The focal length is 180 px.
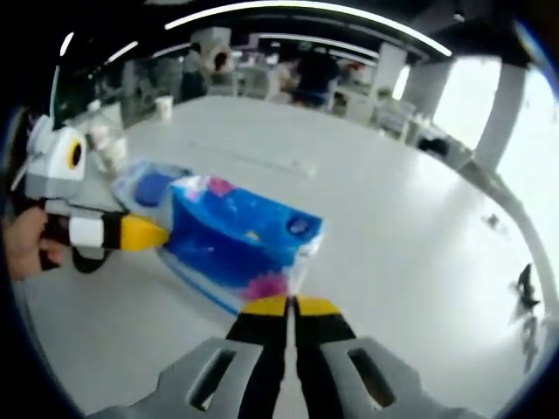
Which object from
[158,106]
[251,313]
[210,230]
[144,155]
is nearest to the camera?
[251,313]

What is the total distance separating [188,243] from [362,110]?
3.038 metres

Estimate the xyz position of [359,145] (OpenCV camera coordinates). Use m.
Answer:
(0.228, -0.214, 0.531)

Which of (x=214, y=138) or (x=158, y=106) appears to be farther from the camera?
(x=158, y=106)

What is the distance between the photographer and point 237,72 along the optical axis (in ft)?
6.700

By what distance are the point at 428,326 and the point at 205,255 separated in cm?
28.0

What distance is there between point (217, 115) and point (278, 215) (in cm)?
58.3

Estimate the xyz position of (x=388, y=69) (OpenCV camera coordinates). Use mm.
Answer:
(2705, -3859, 3310)

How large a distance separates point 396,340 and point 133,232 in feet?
0.923

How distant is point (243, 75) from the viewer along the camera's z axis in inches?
82.74

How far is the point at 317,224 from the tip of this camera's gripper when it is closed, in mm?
55

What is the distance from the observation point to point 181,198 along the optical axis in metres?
0.146

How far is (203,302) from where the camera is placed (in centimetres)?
15.9

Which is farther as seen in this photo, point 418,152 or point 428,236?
point 418,152

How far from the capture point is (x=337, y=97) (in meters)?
2.429

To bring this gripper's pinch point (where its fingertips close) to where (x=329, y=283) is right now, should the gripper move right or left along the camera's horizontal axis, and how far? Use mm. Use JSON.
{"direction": "right", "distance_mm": 37}

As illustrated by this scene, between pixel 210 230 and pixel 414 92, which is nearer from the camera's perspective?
pixel 210 230

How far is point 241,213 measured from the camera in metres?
0.163

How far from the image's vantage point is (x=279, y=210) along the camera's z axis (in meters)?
0.167

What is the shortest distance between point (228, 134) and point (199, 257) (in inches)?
15.72

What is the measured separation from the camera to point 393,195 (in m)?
0.357

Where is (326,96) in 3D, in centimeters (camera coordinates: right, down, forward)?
(48.5, -146.2, 197.1)

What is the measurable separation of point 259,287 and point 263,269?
15 millimetres

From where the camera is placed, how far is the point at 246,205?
16.9cm

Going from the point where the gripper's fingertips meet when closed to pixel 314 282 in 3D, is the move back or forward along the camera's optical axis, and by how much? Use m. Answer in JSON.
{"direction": "forward", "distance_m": 0.070}

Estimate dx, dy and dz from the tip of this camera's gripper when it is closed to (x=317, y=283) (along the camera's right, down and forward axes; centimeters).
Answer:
(2.2, 2.4, 6.9)

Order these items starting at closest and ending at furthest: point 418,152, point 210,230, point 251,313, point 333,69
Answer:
point 251,313 < point 210,230 < point 418,152 < point 333,69
